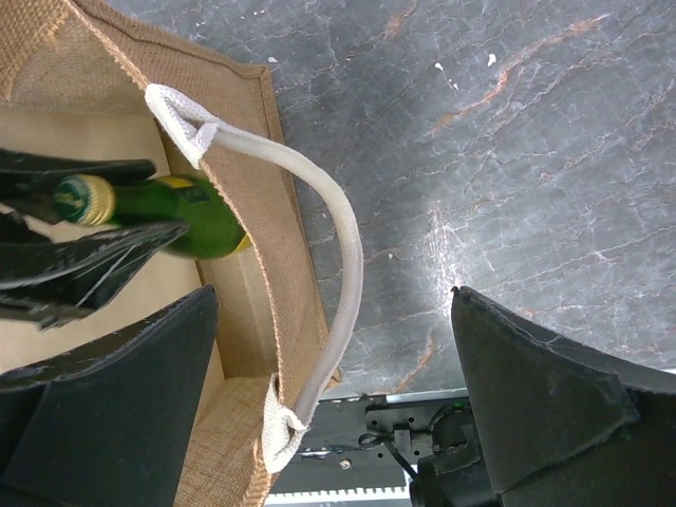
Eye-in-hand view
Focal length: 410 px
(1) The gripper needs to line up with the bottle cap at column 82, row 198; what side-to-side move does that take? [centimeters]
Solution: left: 13.5 centimeters
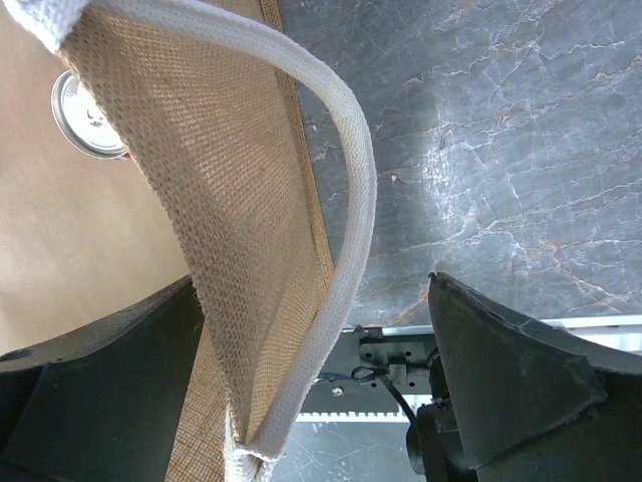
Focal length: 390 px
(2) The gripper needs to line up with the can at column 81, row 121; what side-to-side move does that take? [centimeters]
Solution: left: 14.4 centimeters
